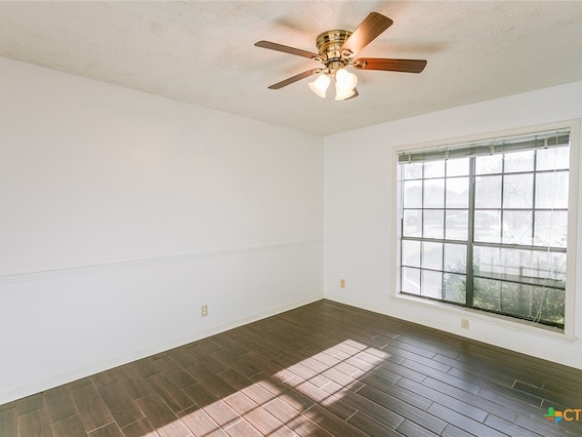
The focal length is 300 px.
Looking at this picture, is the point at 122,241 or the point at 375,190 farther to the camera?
the point at 375,190

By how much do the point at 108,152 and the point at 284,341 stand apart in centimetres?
256

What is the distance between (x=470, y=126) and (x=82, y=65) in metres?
3.68

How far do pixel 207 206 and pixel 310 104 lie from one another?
1.61 m

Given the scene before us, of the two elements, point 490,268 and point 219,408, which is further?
point 490,268

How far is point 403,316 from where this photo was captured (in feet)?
12.5

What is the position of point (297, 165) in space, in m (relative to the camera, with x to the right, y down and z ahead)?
(0.10, -0.78, 4.39)

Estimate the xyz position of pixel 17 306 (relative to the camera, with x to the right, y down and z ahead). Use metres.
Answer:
(-2.10, 0.68, 2.40)

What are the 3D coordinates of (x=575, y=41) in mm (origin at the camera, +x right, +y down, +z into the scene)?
(1895, -1178, 1904)

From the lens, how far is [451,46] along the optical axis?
1997 millimetres

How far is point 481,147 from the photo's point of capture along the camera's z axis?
3.13 metres

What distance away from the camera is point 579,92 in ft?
8.29

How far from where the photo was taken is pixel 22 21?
1.85 meters

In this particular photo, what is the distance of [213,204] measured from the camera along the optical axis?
3.48 meters

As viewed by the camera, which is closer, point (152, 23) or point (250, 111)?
point (152, 23)

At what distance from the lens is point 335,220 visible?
4.63 metres

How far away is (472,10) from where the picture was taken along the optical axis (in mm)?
1627

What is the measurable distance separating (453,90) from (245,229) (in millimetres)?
2717

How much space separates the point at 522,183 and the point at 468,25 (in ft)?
6.33

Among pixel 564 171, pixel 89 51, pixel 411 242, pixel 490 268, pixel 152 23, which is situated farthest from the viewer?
pixel 411 242

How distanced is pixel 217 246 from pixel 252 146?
4.38 ft

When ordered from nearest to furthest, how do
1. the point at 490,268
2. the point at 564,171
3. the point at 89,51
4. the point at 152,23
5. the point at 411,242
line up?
1. the point at 152,23
2. the point at 89,51
3. the point at 564,171
4. the point at 490,268
5. the point at 411,242

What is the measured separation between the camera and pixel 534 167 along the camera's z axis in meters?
2.87
